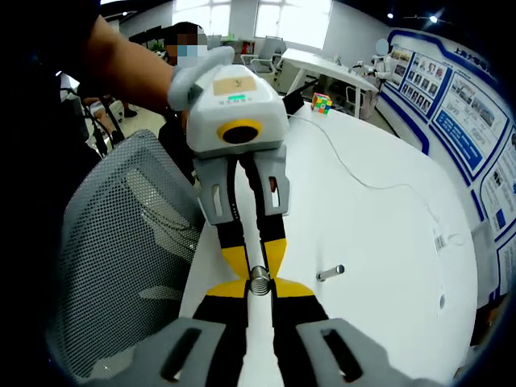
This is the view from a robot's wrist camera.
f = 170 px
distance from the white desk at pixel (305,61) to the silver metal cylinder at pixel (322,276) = 1991 mm.
